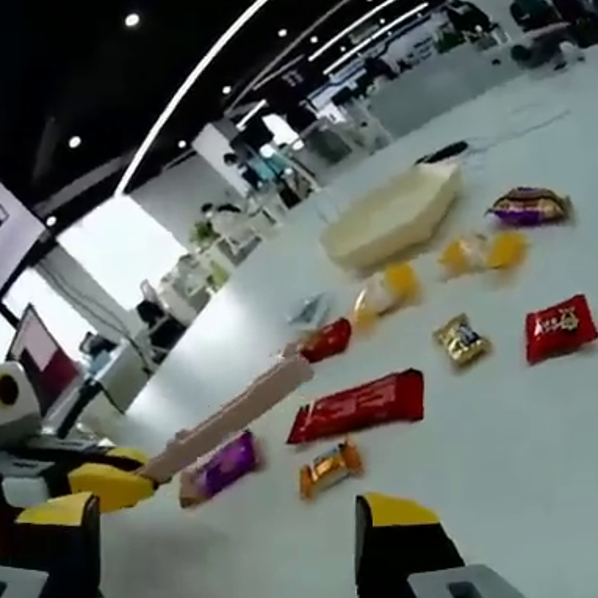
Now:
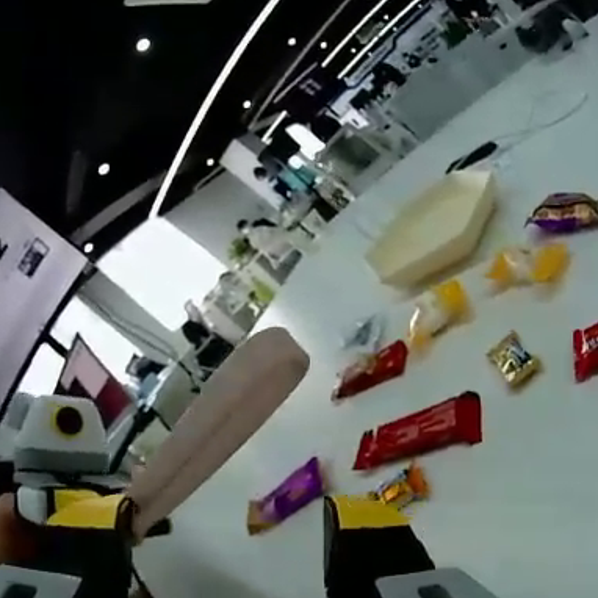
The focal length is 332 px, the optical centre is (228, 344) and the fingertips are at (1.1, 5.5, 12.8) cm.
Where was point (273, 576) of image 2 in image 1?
[207, 552]
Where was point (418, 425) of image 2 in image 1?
[356, 399]
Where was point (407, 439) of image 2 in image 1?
[344, 413]
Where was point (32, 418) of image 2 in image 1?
out of view
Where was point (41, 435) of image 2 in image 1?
out of view
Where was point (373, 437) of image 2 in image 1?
[309, 412]
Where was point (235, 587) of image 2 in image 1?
[168, 563]
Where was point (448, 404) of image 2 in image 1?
[388, 380]
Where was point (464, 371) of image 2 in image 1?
[408, 350]
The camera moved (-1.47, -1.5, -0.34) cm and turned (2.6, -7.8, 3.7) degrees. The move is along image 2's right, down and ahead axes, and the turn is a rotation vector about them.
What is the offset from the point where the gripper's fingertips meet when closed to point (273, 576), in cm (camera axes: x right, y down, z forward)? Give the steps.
Same point in image 1: (207, 552)
Lens distortion: too large to triangulate
Estimated depth ~ 20.0 cm
Right of the camera ~ 3.3 cm
Down from the camera ~ 17.2 cm
Offset = (right, down, depth) - fingertips = (3.3, 17.2, 20.0) - (1.1, 5.5, 12.8) = (2.2, 11.7, 7.2) cm
Would closing now pinch that exact spot? no
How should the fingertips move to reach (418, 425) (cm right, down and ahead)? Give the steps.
Same point in image 1: (356, 399)
Lens distortion: too large to triangulate
Estimated depth ~ 18.3 cm
Right of the camera ~ 12.2 cm
Down from the camera ~ 5.1 cm
Offset = (right, down, depth) - fingertips = (12.2, 5.1, 18.3) - (1.1, 5.5, 12.8) = (11.1, -0.4, 5.5) cm
Would closing now pinch that exact spot? no
